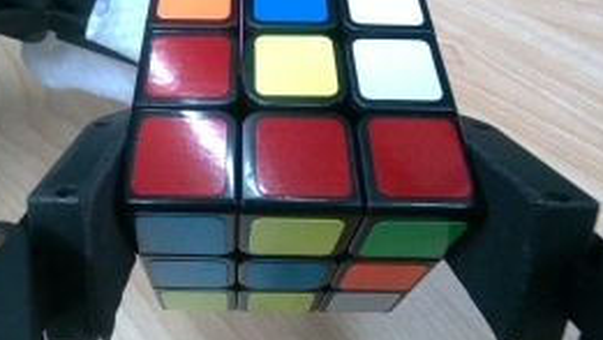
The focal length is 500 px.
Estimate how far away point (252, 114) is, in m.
0.075
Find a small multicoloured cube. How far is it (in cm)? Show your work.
Pixel: (299, 195)
Endpoints: (130, 141), (463, 141)
Apparent size = 463 - 130 = 333 px
True size ≈ 4.9 cm
Distance from the camera = focal length × true size / apparent size = 500 × 4.9 / 333 = 7.4 cm
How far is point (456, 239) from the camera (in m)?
0.076
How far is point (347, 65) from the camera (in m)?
0.080
